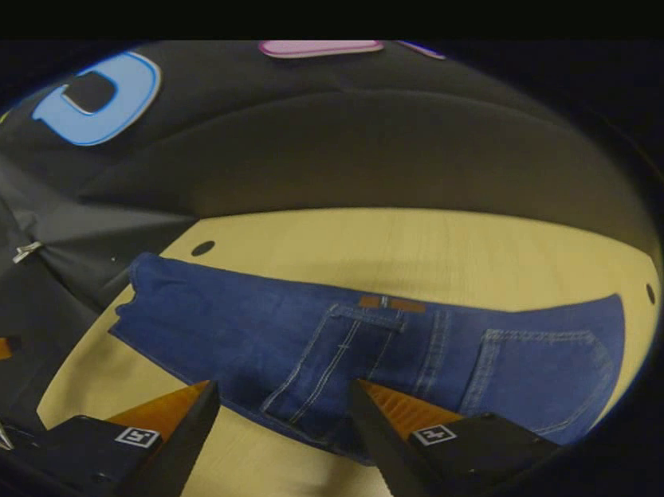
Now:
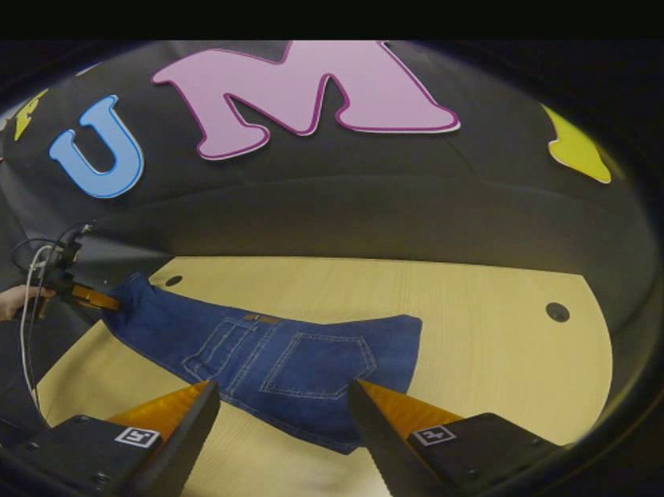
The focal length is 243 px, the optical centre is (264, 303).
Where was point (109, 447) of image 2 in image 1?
on the gripper
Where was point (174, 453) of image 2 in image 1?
on the gripper
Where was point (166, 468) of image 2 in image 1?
on the gripper
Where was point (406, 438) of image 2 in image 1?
on the gripper
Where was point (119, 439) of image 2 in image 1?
on the gripper
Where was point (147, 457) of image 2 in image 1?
on the gripper
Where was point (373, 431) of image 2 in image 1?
on the gripper
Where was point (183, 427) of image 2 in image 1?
on the gripper
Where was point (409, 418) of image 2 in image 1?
on the gripper
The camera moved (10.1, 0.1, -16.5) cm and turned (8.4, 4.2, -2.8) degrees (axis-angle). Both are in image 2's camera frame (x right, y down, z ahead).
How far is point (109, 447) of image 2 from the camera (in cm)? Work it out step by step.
In image 1: it moves with the camera, so can't triangulate
Depth by eye: about 5.4 cm
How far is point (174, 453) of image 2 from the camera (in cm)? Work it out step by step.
In image 1: it moves with the camera, so can't triangulate
Depth by eye: about 6.8 cm
